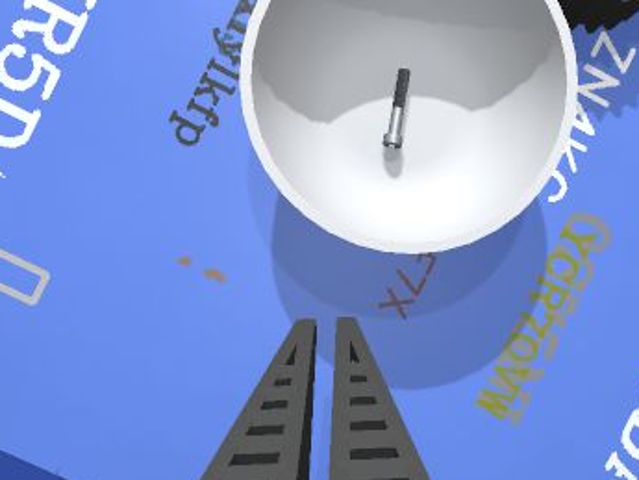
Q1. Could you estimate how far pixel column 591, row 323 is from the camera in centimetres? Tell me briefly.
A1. It's about 14 centimetres away.

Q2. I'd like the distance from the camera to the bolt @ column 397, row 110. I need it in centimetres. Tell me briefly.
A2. 14 centimetres or so.

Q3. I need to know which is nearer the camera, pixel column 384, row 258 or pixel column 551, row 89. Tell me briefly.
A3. Pixel column 551, row 89, I think.

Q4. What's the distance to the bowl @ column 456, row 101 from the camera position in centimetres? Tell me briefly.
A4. 14 centimetres, roughly.

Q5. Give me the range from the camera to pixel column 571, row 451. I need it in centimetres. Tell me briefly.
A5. About 14 centimetres from the camera.

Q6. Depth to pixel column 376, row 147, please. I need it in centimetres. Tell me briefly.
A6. 14 centimetres.

